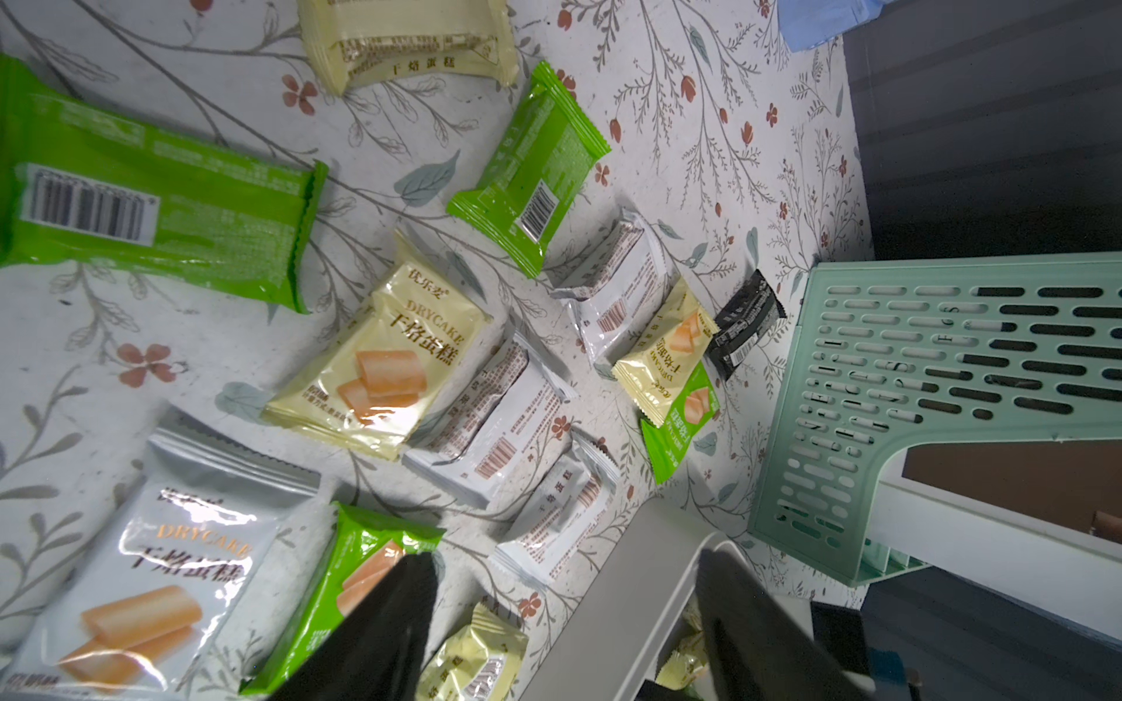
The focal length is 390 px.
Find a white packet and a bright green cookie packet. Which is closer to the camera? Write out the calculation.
White packet: pixel (567, 505), depth ≈ 22.4 cm
Bright green cookie packet: pixel (695, 405), depth ≈ 28.9 cm
Comparison: 22.4 < 28.9
Answer: white packet
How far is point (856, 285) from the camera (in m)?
0.363
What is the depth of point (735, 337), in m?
0.305
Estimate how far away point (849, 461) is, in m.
0.336
